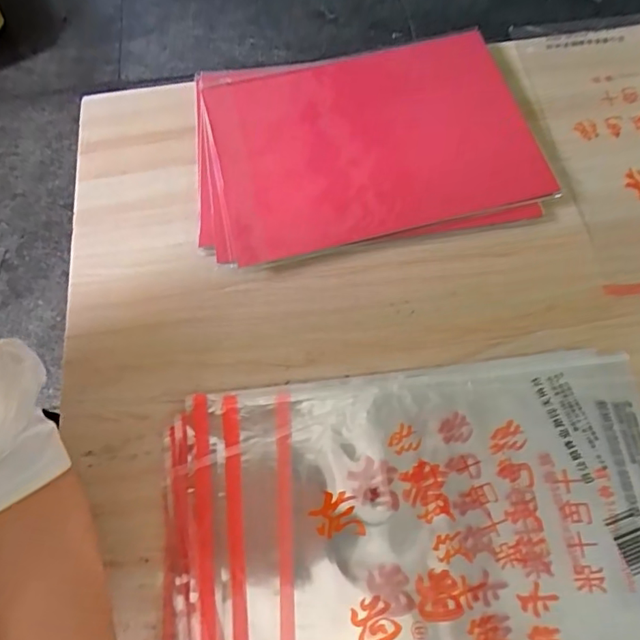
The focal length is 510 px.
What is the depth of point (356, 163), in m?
0.496
